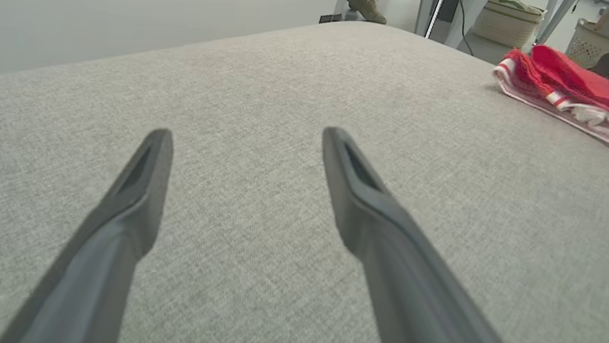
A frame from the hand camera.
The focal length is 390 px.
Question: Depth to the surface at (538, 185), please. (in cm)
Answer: approx. 29.4 cm

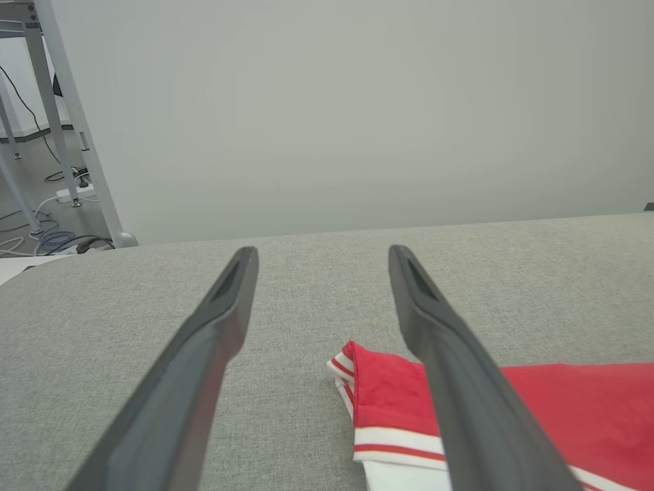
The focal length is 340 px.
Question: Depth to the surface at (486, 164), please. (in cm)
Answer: approx. 65.9 cm

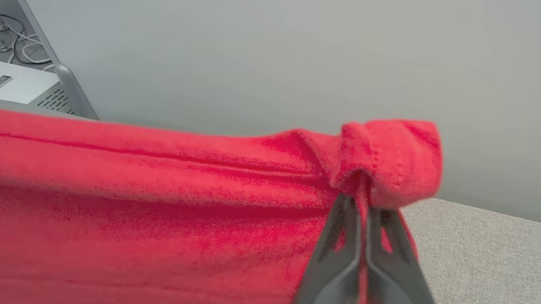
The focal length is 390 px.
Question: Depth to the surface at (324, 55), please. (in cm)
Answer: approx. 57.3 cm

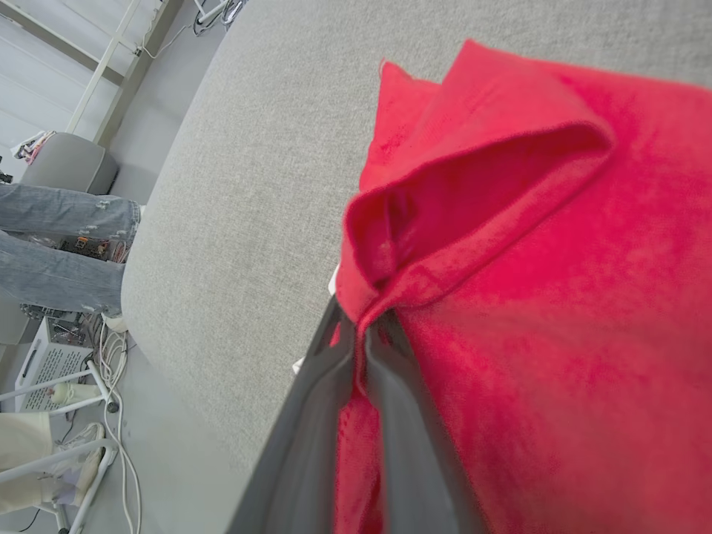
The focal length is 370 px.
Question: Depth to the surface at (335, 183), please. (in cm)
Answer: approx. 21.6 cm

